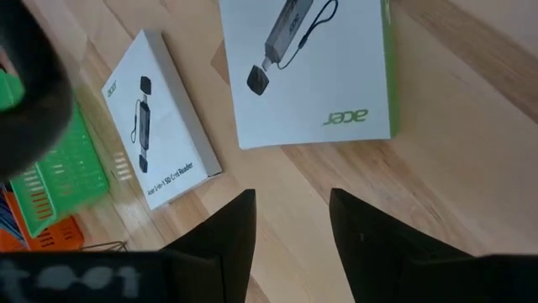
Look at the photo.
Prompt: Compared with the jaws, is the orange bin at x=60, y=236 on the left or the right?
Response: left

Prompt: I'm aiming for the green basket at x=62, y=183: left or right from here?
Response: left

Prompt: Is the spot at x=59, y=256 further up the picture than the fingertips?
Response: no

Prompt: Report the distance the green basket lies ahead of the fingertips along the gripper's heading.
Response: approximately 5.2 in

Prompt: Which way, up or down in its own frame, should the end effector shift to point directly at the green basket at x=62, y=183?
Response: down

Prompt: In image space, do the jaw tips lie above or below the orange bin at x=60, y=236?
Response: above

